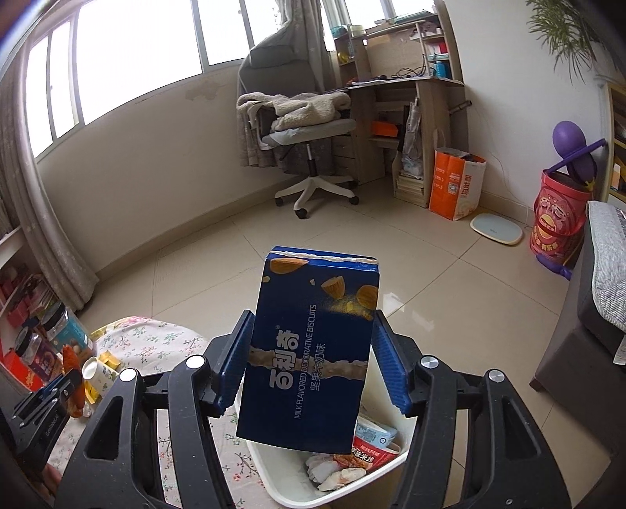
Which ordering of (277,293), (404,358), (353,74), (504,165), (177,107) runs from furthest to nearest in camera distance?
(353,74) > (177,107) > (504,165) > (277,293) > (404,358)

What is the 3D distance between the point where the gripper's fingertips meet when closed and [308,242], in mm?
1015

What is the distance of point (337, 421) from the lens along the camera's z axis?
0.09 m

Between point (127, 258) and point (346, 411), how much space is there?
1.83 meters

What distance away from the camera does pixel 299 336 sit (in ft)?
0.33

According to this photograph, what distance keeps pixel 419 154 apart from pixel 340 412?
4.191 ft

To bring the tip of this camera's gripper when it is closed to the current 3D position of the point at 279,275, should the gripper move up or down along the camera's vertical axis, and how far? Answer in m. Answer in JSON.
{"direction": "up", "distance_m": 0.028}

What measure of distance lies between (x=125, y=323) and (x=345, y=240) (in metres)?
0.92

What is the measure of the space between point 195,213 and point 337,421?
66.54 inches

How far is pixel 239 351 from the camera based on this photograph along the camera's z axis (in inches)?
3.48

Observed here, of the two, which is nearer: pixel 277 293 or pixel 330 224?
pixel 277 293

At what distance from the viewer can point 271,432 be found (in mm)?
87

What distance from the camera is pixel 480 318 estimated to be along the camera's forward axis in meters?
0.59

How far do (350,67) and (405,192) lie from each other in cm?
115.4

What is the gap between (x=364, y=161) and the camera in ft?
5.29

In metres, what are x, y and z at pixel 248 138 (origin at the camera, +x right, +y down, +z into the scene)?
(-0.412, -0.748, 1.366)

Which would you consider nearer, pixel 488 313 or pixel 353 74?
pixel 488 313

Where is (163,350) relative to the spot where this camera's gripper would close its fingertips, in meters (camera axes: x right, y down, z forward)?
(-0.298, 0.150, 0.256)

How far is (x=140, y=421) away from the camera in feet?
0.15

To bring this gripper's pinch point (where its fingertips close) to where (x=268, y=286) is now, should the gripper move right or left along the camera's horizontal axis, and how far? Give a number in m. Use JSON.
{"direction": "left", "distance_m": 0.021}

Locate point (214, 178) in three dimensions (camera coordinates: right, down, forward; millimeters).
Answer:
(-673, -528, 1489)

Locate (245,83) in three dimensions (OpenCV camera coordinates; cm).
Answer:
(-42.8, -109.3, 119.9)

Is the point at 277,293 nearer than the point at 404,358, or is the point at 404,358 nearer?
the point at 404,358

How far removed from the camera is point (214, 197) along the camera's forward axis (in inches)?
60.86

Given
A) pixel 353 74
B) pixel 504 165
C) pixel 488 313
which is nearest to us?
pixel 488 313

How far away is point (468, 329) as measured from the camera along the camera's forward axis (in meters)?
0.57
